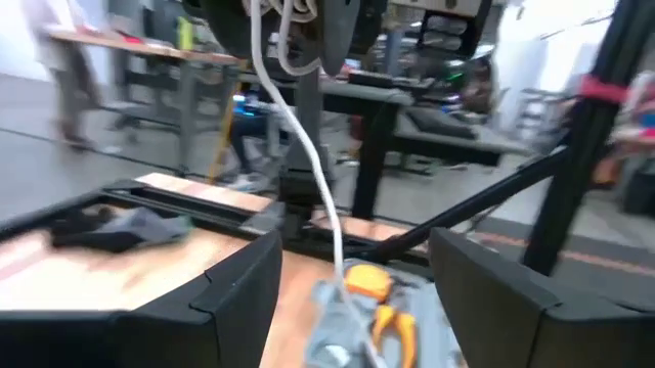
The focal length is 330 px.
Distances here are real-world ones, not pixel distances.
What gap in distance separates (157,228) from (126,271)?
7.6 centimetres

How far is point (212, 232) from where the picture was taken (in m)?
0.571

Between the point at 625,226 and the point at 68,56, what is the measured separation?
511.0 centimetres

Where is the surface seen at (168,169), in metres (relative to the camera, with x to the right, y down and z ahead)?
(-1.366, -0.154, 2.793)

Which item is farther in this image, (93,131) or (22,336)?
(93,131)

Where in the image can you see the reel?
[297,31]

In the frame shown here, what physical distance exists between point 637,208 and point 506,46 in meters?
2.330

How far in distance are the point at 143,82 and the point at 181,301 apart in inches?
151.85

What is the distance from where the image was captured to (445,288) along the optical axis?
9.4cm

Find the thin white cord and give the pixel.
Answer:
(314, 162)

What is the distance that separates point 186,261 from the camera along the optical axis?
1.594 feet

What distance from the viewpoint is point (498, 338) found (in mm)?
71

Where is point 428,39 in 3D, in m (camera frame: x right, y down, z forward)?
(0.058, -0.087, 0.194)

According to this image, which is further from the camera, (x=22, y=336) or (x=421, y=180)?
(x=421, y=180)

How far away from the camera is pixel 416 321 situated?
15.77 inches

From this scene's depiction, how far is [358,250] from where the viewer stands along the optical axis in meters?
0.534

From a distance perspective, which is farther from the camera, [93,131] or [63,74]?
[93,131]

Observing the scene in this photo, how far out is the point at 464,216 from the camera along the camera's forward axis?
46.9 centimetres

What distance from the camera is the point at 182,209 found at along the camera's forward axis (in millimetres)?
619
